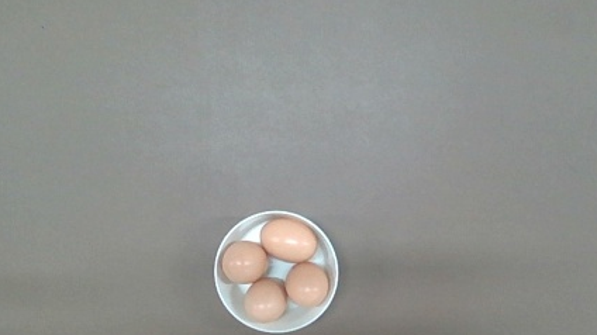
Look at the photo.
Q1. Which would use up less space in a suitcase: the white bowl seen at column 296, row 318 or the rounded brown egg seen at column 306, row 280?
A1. the rounded brown egg

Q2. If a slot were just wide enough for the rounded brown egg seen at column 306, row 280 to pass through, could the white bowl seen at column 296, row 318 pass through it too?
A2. no

